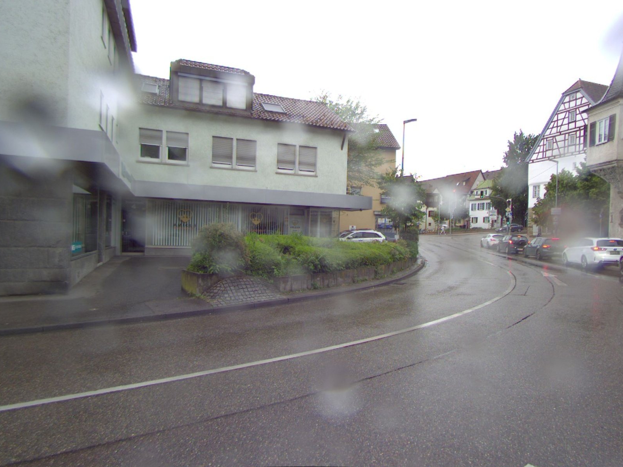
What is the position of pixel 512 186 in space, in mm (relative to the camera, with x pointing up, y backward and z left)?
(8551, -72944, -38052)

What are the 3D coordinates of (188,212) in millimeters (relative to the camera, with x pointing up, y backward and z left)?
(950, -18224, 5845)

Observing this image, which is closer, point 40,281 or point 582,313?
point 582,313

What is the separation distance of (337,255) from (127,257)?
8.85 meters

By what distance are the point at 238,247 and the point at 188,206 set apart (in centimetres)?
961

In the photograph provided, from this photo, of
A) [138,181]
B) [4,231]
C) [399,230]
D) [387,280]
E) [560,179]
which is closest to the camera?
[4,231]

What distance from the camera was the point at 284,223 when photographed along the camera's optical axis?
66.9ft

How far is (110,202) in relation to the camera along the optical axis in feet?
55.6

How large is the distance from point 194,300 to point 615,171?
25.8 metres

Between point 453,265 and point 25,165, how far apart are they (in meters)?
16.3

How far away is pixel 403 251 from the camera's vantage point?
17.1 m

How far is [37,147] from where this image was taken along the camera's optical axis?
7975 millimetres

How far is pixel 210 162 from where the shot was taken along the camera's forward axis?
61.1 feet

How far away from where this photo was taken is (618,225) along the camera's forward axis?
23777 mm

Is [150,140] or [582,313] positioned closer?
[582,313]

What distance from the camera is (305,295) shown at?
33.1 ft

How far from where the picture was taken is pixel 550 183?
42382 mm

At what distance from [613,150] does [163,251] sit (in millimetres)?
25737

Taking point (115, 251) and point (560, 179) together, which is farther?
point (560, 179)

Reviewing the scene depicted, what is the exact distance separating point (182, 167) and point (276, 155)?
185 inches

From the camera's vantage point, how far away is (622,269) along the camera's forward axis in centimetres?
1481

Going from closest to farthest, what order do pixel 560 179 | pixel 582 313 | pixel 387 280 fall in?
pixel 582 313
pixel 387 280
pixel 560 179

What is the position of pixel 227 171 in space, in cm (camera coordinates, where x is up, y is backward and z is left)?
(295, -1883, 410)
